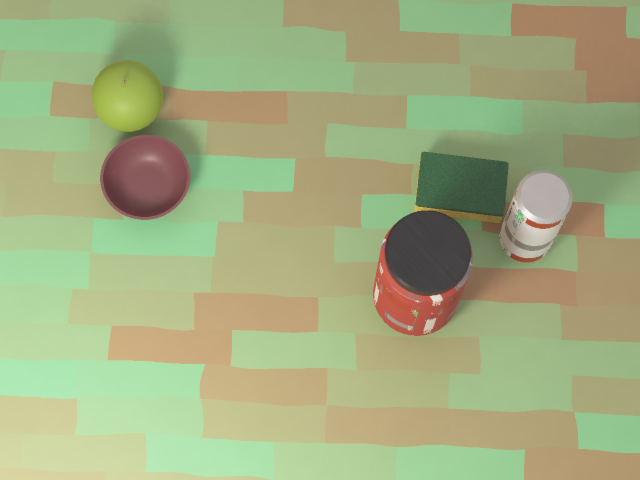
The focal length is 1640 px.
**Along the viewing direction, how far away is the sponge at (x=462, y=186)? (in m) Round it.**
around 1.6 m

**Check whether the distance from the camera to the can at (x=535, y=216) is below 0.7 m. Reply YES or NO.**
NO

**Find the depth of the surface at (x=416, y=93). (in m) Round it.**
around 1.7 m

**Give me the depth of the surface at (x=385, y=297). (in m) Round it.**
around 1.6 m

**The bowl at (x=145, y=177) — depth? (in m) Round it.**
around 1.7 m

